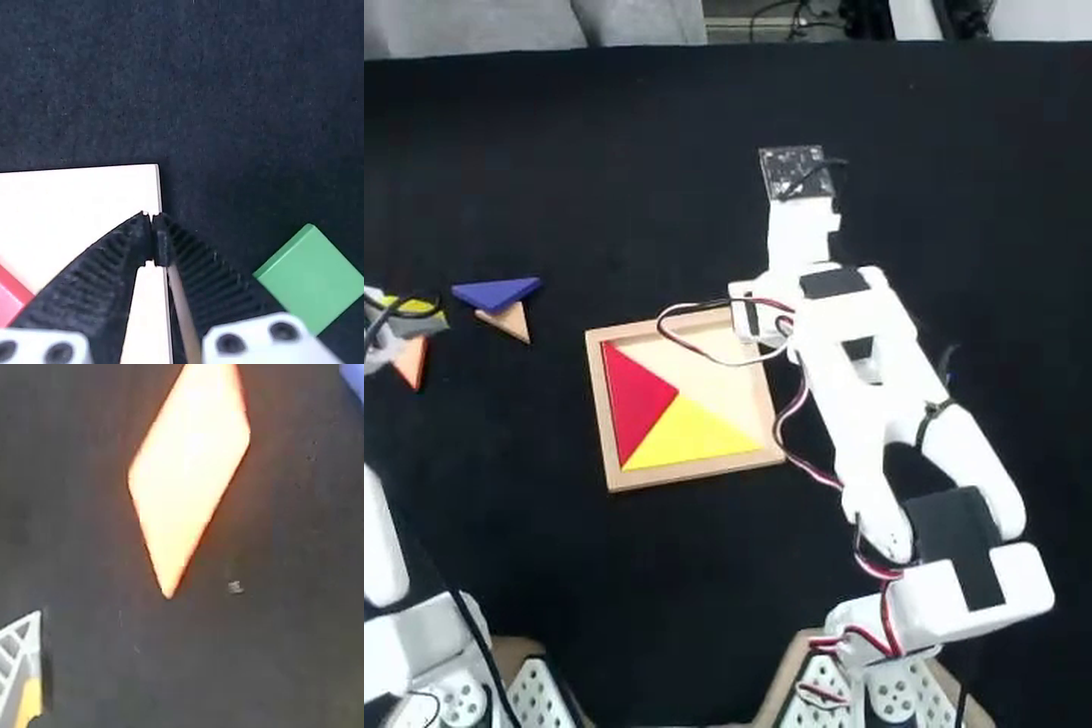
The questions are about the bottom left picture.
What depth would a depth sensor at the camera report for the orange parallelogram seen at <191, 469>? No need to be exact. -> 7 inches
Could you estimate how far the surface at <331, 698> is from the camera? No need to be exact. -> 8 inches
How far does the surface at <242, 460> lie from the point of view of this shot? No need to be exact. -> 7 inches
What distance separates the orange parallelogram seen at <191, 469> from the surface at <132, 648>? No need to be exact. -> 2 inches
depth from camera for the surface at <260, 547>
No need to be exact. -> 7 inches
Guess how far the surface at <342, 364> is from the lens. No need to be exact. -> 7 inches
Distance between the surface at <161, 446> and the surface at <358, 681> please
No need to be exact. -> 4 inches
